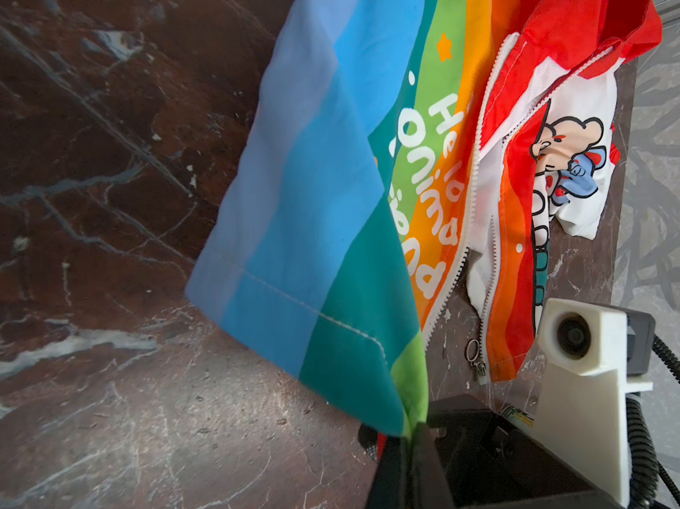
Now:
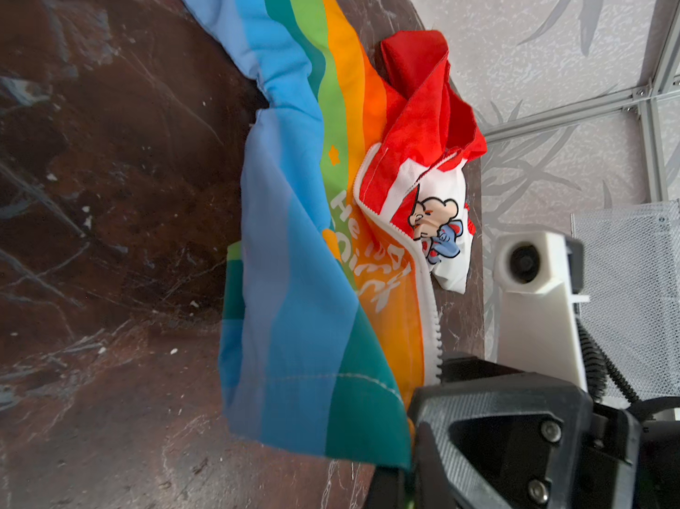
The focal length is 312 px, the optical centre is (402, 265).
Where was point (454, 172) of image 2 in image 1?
[603, 78]
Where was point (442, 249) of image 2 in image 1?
[573, 186]
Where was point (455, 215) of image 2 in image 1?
[598, 141]
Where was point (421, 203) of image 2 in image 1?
[550, 126]
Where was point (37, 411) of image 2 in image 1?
[175, 356]
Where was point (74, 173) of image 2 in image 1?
[175, 131]
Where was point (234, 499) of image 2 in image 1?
[340, 437]
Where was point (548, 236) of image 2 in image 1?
moved
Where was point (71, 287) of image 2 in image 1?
[186, 247]
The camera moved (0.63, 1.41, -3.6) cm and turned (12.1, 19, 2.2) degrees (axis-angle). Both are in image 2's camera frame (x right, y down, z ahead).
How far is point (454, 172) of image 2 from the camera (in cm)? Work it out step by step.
Match in image 1: (603, 78)
Lens distortion: small, but non-square pixels can throw off triangulation
Estimated depth ≈ 38.7 cm
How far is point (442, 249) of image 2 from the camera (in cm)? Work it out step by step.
Match in image 1: (573, 186)
Lens distortion: small
Without the rotation = (573, 186) rotated by (-12.1, -19, -2.2) degrees = (451, 255)
Disparity in x = 451 − 442 = 9 px, too small to triangulate
Estimated depth ≈ 41.3 cm
